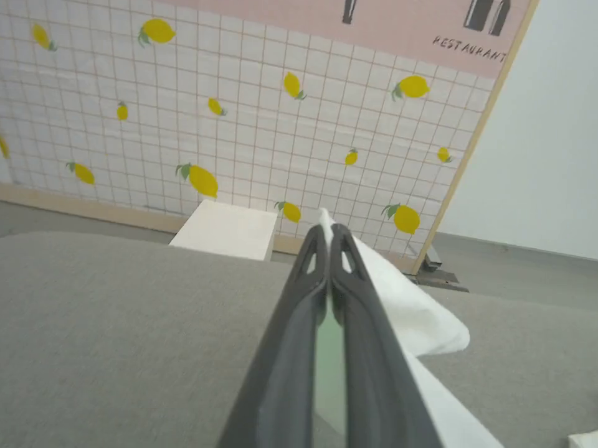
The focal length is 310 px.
Tell me how much more distant pixel (321, 81) is than pixel (204, 350). Measure in cm. A rough figure will do. 42
What's the depth of pixel (103, 304) in this frame (cm)? A rough figure will do. 30
which one is more distant pixel (299, 83) or pixel (53, 368) pixel (299, 83)
